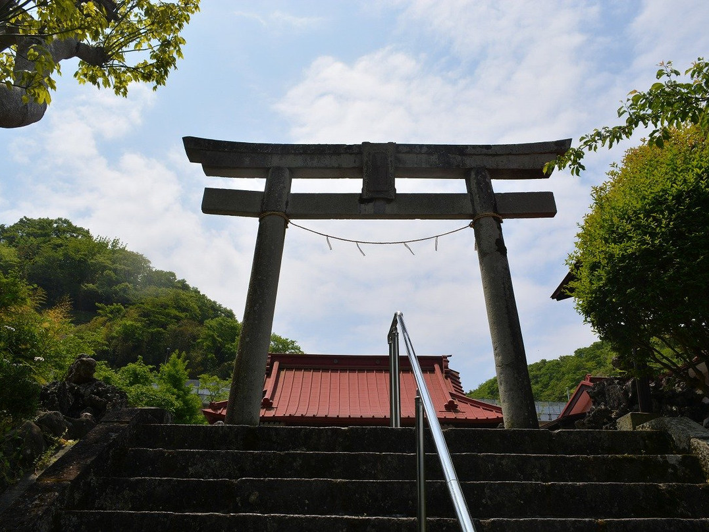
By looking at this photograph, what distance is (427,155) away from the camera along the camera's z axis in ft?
21.5

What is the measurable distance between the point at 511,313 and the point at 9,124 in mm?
5332

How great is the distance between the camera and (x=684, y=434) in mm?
3784

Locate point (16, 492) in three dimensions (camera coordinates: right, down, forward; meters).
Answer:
(-2.81, 1.88, 4.02)

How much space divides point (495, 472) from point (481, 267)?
9.34ft

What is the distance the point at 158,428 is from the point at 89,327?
3623cm

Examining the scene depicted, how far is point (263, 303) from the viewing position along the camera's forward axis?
561 cm

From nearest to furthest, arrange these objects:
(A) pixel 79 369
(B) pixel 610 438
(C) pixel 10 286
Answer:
(B) pixel 610 438, (A) pixel 79 369, (C) pixel 10 286

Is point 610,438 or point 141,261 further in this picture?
point 141,261

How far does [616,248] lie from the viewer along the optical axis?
16.5 ft

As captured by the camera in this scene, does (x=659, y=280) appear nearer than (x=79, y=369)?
Yes

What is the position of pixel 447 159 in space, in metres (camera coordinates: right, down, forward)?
(1.25, -1.44, 6.52)

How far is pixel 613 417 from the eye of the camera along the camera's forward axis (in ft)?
28.3

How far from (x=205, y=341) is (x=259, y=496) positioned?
132 ft

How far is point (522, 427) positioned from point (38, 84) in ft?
18.1

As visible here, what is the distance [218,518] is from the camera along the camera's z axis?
9.15 feet

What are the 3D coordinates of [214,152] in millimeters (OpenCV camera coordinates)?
(-1892, -1540, 6549)

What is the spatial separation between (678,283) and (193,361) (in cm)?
3907

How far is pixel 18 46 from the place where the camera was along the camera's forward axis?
4.71 metres

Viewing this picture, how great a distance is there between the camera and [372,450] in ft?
12.6

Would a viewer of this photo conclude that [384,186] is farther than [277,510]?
Yes

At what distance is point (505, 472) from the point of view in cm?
353

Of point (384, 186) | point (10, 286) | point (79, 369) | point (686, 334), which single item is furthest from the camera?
point (10, 286)
